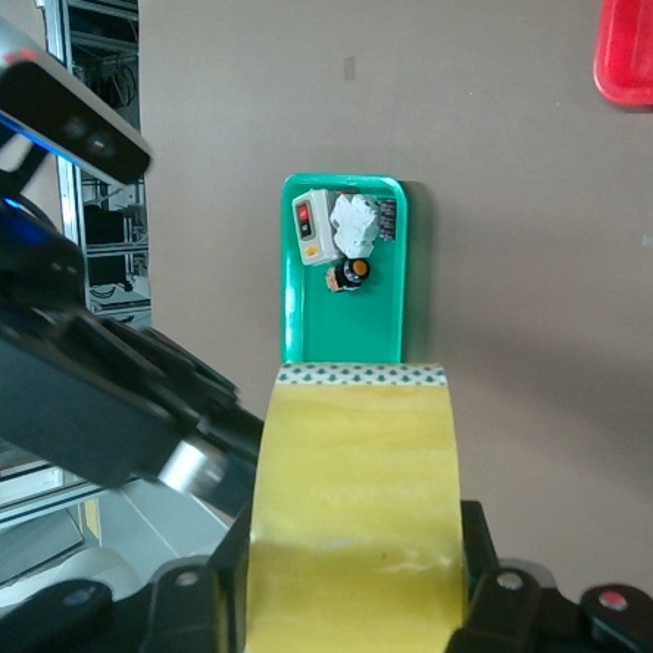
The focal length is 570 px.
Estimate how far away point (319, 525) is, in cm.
13.4
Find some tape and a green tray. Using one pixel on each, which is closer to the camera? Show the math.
Tape: pixel (358, 543), depth ≈ 13.2 cm
Green tray: pixel (328, 325), depth ≈ 88.2 cm
Comparison: 13.2 < 88.2
Closer: tape
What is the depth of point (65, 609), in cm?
10.4
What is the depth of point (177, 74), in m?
1.12
